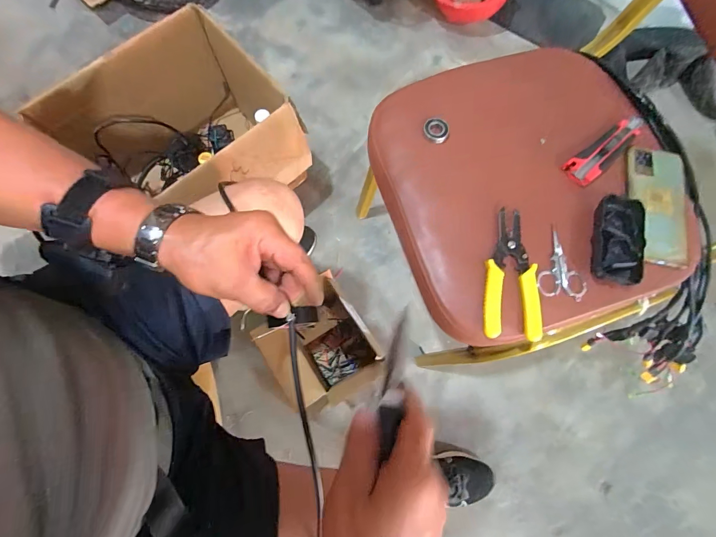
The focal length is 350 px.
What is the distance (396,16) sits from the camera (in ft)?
3.271

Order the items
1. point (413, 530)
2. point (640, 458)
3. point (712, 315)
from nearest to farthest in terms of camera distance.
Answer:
point (413, 530), point (640, 458), point (712, 315)

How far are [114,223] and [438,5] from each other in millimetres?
1036

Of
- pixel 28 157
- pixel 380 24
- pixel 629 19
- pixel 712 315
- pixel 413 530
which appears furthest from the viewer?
pixel 380 24

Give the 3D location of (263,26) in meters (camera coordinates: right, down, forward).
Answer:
(-0.285, -0.732, 1.059)

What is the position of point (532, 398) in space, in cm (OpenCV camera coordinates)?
(40.3, 29.9, 81.0)

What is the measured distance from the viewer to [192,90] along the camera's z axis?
0.930 meters

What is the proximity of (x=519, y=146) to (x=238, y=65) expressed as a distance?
0.601 metres

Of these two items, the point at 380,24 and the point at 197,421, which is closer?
the point at 197,421

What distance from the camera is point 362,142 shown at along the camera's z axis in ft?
3.145

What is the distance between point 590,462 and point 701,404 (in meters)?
0.285

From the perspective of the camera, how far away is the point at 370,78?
95.2 cm

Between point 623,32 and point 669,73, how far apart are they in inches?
27.30

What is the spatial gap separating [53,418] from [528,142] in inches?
22.31

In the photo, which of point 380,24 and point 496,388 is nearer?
point 496,388

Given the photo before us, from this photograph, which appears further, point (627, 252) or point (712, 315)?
point (712, 315)

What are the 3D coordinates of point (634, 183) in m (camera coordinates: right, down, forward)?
(0.359, -0.110, 0.454)

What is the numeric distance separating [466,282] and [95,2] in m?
1.309

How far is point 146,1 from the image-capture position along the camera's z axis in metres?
0.977

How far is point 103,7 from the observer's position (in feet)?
3.308

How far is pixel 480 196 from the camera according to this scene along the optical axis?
448 millimetres

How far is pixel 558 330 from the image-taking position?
0.470 meters

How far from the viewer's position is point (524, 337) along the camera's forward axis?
1.348 ft
